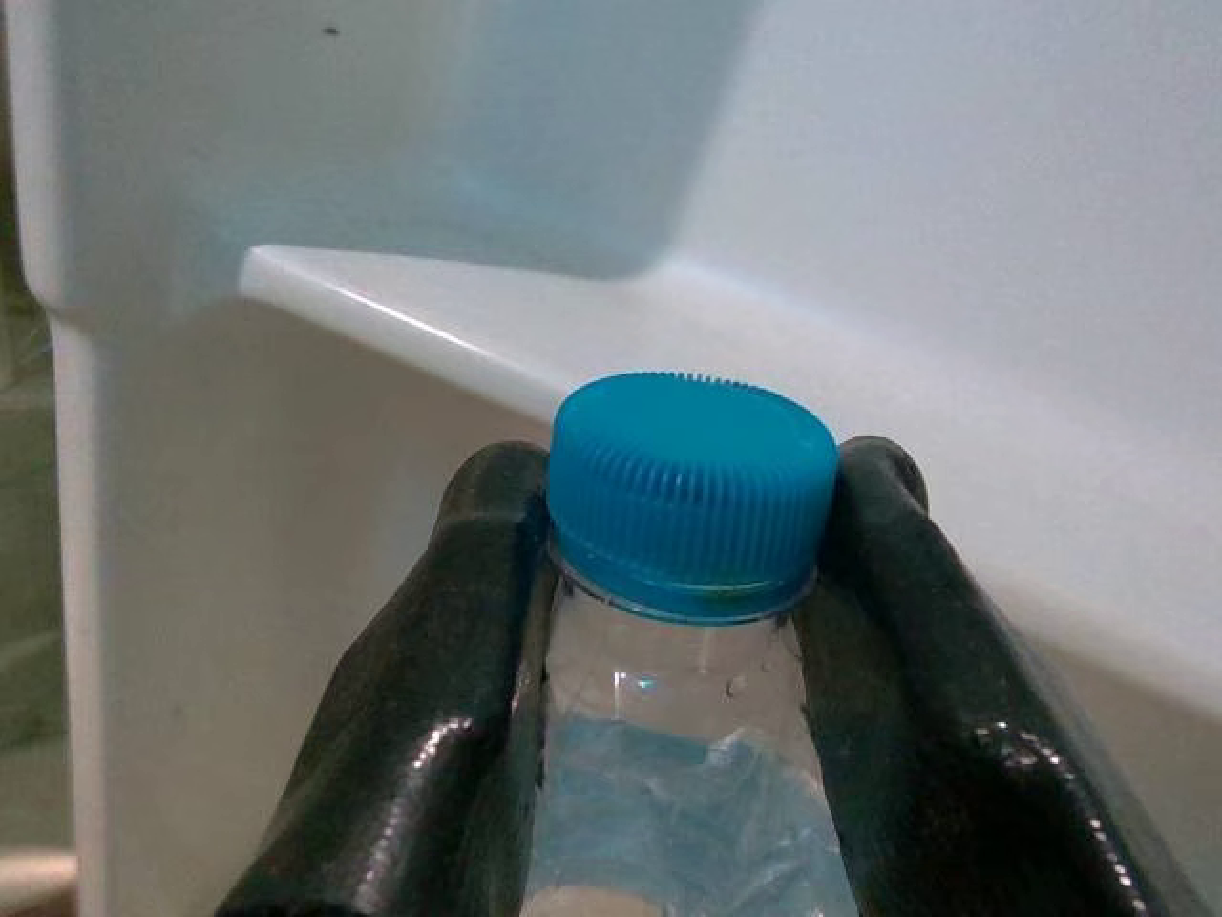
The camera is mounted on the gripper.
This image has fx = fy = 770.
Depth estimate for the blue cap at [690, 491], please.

The distance from the camera to the blue cap at [690, 491] is 6.9 cm.

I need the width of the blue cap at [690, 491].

The width across the blue cap at [690, 491] works out to 2.8 cm.

